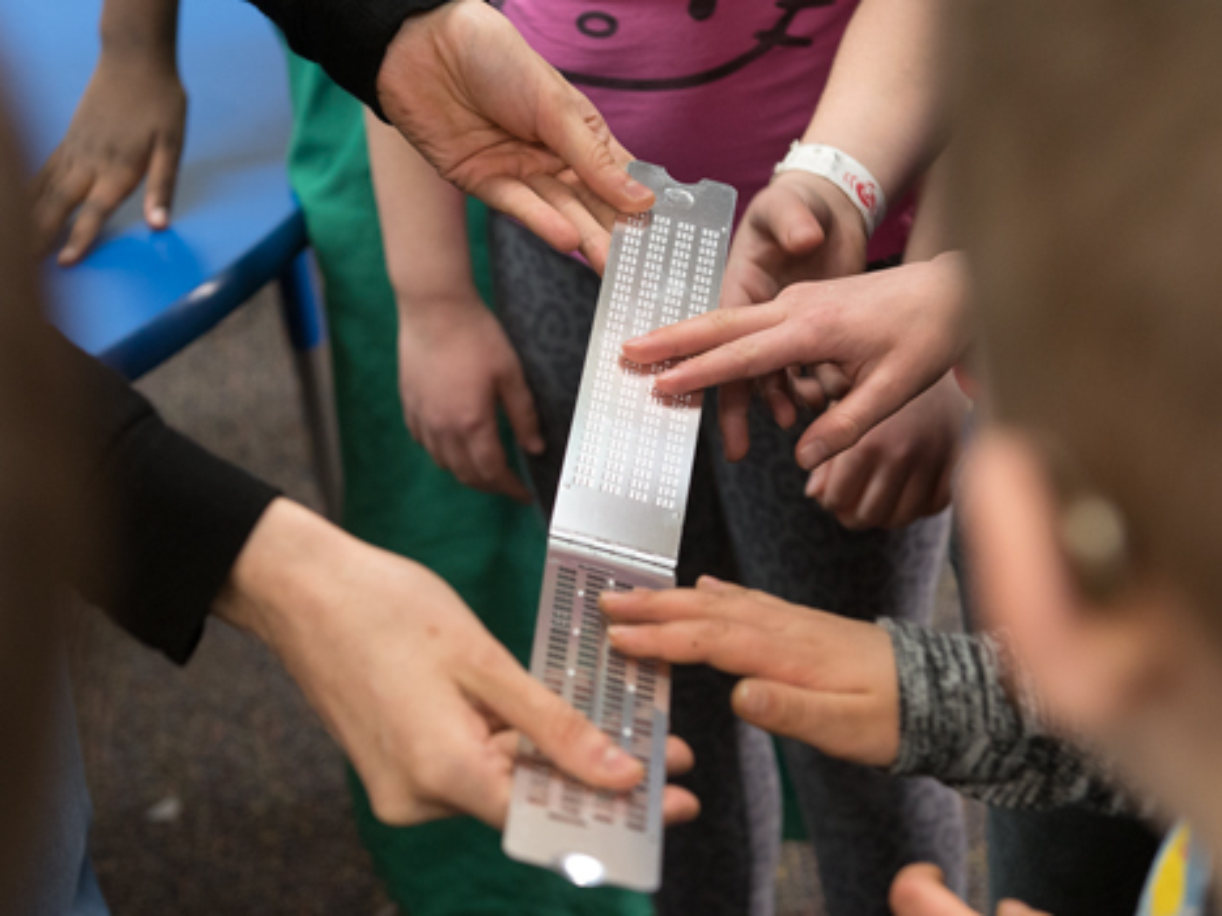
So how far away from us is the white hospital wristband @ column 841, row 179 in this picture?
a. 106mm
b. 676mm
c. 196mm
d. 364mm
b. 676mm
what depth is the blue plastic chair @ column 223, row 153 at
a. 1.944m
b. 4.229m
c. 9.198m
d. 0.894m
d. 0.894m
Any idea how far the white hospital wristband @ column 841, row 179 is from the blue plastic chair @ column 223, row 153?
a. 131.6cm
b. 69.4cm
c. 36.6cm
c. 36.6cm
